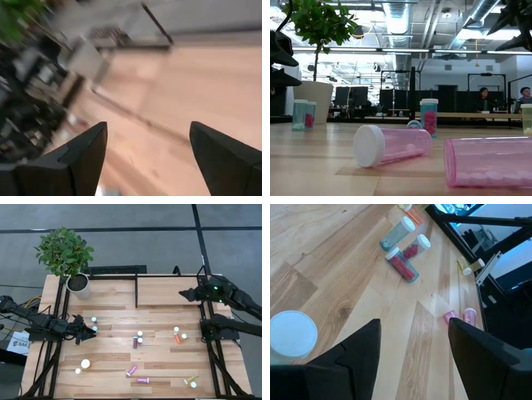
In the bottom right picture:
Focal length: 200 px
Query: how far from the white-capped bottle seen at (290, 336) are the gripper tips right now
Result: around 6.6 centimetres
